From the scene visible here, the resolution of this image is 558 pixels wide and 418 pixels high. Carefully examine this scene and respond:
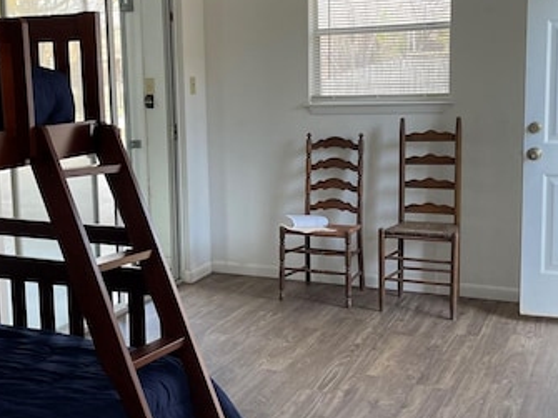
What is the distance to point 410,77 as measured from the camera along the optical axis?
15.8ft

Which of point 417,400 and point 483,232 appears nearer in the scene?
point 417,400

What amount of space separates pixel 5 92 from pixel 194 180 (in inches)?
124

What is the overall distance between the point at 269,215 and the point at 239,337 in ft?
4.27

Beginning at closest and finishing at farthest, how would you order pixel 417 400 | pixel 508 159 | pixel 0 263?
pixel 0 263 → pixel 417 400 → pixel 508 159

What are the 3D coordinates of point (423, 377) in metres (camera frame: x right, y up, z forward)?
(0.63, -0.73, 3.61)

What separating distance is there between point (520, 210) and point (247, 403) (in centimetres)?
211

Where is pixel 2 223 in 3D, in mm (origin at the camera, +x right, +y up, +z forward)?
(-986, -54, 2823)

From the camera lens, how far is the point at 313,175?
16.8 feet

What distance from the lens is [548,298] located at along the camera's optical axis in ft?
14.4

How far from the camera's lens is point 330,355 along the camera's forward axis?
3878 mm

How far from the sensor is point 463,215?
4.77 metres

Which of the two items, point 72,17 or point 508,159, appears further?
point 508,159

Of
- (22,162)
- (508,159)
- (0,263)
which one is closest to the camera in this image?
(22,162)

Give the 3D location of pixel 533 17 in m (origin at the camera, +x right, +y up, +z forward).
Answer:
(1.28, 0.96, 4.16)

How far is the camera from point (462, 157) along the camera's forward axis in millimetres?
4702

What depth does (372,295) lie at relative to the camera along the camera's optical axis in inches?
192

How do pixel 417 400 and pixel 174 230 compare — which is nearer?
pixel 417 400

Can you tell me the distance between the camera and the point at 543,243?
4.34 metres

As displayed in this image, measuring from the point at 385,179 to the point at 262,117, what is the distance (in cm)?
89

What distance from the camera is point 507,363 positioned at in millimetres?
3767

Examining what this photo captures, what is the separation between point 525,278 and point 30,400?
118 inches

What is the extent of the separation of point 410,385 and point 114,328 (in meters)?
1.76
